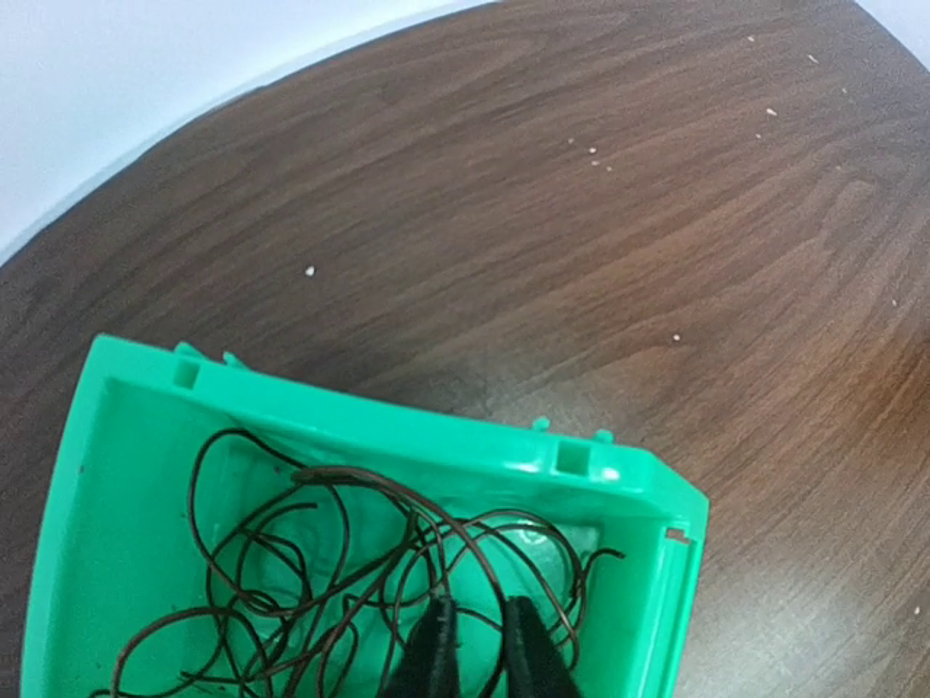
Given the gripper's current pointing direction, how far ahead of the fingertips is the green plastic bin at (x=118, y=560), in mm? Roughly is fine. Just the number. 7
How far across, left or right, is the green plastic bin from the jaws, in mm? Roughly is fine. left by 100
